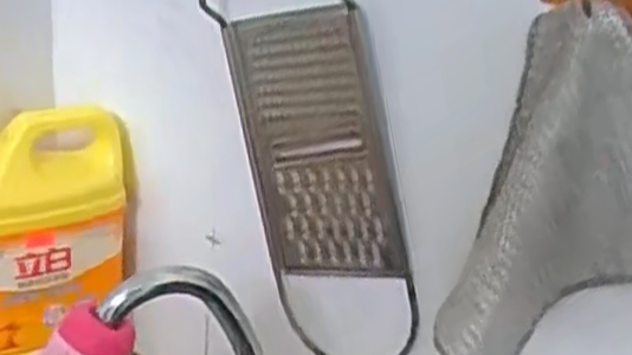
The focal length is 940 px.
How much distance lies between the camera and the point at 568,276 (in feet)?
1.695

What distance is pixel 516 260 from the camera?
49.7cm

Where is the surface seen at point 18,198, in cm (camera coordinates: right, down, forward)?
(-21.1, 1.5, 66.4)

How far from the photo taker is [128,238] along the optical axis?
0.706 m

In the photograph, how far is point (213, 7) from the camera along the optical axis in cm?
59.4

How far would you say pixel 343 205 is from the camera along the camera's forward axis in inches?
24.21

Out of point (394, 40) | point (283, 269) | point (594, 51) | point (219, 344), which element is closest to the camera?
point (594, 51)

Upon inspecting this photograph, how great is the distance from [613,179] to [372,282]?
0.601 ft

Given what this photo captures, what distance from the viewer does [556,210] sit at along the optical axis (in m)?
0.496

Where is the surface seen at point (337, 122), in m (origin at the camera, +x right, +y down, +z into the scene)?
(0.014, -0.035, 0.589)

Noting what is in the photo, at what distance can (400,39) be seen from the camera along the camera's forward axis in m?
0.585

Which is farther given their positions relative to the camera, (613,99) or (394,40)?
(394,40)

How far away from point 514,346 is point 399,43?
7.81 inches

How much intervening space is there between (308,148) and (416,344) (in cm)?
14.8

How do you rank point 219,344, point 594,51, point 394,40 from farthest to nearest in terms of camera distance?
1. point 219,344
2. point 394,40
3. point 594,51

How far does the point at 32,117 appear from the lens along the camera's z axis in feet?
2.140

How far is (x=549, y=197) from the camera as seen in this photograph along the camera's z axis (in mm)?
490

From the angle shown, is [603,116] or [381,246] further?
[381,246]

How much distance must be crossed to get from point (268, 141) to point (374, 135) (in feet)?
0.312

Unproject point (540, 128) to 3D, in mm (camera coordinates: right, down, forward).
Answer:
(114, -25, 476)

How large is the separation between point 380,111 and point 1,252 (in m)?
0.290

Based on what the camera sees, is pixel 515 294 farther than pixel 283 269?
No
